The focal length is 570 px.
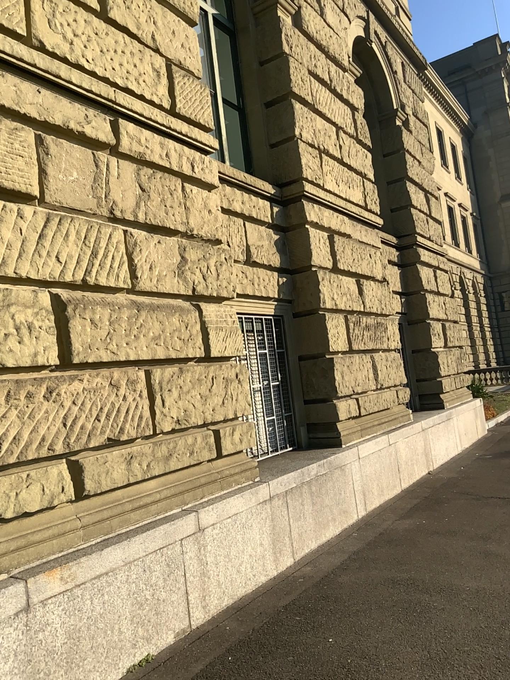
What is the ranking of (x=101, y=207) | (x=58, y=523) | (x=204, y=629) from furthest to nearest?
1. (x=101, y=207)
2. (x=204, y=629)
3. (x=58, y=523)

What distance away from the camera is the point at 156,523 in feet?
11.8

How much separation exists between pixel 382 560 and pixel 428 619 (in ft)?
3.07

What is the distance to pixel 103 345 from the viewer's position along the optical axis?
358 centimetres

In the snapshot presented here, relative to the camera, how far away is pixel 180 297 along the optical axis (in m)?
4.32

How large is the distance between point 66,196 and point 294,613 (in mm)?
3073

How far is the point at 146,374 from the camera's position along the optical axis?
12.6ft

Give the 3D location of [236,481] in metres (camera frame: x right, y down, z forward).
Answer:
(-0.14, 1.18, 4.50)

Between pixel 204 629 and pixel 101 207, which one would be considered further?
pixel 101 207

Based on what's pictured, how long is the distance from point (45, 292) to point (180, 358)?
1.19 metres

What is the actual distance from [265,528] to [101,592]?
165cm

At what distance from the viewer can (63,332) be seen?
3.36 m

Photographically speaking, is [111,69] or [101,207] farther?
[111,69]

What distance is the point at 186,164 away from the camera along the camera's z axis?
15.6ft

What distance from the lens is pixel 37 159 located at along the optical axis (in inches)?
135

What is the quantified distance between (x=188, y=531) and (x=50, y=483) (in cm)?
107

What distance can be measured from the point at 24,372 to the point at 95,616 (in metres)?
1.38

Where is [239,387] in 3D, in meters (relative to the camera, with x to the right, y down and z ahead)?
(-0.12, 0.47, 4.78)

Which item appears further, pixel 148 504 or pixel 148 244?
pixel 148 244

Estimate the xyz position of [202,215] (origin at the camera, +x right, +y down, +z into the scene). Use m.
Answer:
(-0.45, -1.01, 4.88)

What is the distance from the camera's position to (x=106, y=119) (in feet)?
13.1

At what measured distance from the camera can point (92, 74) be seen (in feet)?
12.8

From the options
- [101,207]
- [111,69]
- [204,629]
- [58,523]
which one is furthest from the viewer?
[111,69]
